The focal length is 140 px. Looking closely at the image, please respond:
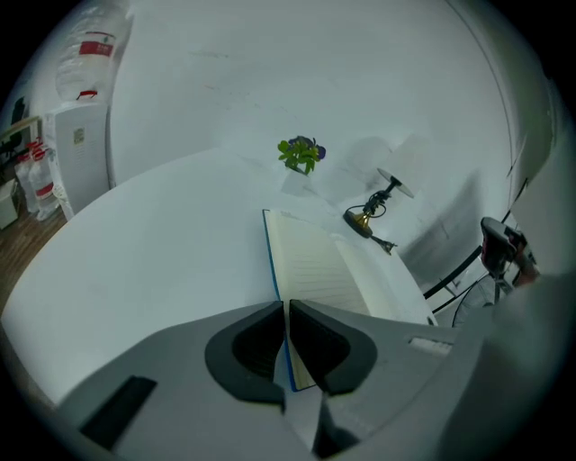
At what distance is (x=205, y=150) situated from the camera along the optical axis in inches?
12.80

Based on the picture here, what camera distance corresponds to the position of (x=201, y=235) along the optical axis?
5.82 inches

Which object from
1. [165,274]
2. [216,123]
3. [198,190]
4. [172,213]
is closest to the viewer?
[165,274]

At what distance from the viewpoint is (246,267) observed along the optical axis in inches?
5.92

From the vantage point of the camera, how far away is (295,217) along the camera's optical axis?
29.7 centimetres

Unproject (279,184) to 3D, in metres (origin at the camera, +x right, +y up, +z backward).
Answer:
(-0.024, 0.127, -0.357)

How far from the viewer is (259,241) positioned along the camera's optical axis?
0.630ft

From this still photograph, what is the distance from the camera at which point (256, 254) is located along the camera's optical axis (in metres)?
0.173

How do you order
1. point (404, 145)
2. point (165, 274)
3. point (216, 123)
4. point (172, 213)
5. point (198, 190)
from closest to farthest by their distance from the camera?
point (165, 274)
point (172, 213)
point (198, 190)
point (404, 145)
point (216, 123)

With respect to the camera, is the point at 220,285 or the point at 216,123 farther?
the point at 216,123

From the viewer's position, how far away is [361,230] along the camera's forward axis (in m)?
0.434

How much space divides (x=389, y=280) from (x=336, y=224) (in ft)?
0.726

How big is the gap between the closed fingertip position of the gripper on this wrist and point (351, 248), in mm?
265

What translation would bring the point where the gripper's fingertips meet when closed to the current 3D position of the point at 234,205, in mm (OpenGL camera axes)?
(-100, 96, -111)

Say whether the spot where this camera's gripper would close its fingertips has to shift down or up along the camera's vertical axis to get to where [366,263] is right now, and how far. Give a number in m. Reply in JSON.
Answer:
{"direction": "down", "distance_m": 0.030}

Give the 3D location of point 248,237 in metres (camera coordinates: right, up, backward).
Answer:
(-0.056, -0.009, -0.188)

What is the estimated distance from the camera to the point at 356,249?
340 mm

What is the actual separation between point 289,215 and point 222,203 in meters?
0.136

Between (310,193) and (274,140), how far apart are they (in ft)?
0.747

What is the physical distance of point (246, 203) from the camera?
0.242m

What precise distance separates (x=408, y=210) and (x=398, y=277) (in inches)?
15.86

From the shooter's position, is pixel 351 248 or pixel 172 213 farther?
pixel 351 248

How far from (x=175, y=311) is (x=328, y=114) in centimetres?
55.8

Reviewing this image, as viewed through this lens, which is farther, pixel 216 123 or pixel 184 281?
pixel 216 123

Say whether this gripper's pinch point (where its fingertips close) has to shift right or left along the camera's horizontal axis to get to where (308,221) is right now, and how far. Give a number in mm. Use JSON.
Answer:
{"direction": "right", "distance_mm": 38}

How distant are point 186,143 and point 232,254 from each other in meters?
0.522

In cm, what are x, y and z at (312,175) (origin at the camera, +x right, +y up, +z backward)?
(8.9, 20.4, -47.2)
